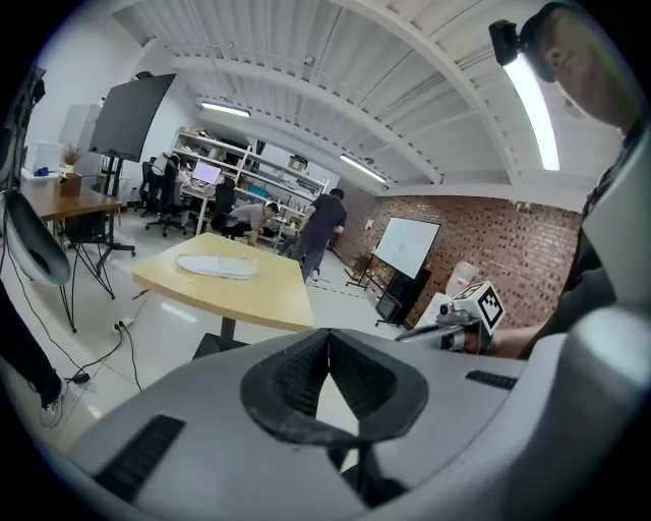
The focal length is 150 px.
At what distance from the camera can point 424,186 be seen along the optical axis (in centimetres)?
289.4

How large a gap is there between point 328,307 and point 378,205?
3516 millimetres

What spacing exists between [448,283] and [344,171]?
11.772 feet

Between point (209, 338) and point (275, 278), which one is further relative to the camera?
point (209, 338)

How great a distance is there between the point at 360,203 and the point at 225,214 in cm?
459.1

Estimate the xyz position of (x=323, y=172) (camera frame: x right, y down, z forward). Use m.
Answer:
(-0.121, -3.204, 5.499)

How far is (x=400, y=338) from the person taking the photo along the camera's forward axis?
0.210m

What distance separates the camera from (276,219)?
3079mm

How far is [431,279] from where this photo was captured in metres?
2.242

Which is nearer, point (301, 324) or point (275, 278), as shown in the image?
point (301, 324)

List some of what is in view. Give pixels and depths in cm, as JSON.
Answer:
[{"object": "bag", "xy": [216, 266], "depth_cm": 48.2}]

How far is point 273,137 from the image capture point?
3156 mm

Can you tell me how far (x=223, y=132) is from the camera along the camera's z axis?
10.415 ft

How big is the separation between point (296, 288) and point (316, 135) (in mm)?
3864

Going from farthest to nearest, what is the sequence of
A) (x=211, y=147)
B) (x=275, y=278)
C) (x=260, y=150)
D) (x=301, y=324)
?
(x=260, y=150) > (x=211, y=147) > (x=275, y=278) > (x=301, y=324)

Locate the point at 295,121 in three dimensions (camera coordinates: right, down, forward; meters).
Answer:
(-0.709, -3.008, 2.763)

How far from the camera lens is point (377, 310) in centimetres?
256.6

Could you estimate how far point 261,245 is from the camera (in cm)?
326.4
